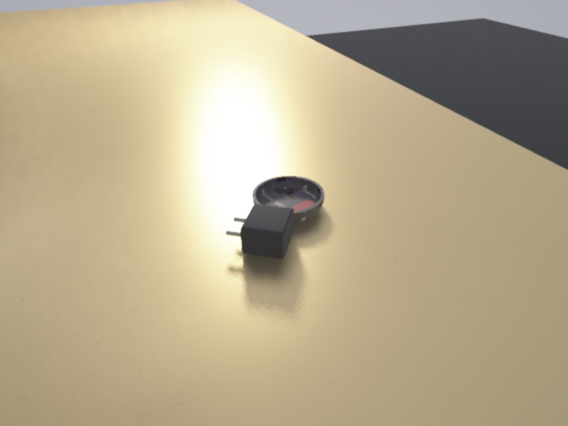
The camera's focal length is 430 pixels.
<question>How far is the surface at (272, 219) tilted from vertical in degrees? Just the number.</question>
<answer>90</answer>
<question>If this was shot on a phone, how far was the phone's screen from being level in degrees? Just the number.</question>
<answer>56</answer>
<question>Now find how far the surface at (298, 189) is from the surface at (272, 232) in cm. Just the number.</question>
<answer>10.2</answer>
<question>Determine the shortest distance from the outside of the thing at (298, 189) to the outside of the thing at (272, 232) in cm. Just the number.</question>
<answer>0.5</answer>
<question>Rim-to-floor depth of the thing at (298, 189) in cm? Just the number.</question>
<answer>1.1</answer>
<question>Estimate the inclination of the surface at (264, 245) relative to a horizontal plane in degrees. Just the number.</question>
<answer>90</answer>
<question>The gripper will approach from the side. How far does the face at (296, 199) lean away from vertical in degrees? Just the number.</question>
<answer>90</answer>
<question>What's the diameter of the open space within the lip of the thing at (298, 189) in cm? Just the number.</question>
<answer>5.9</answer>
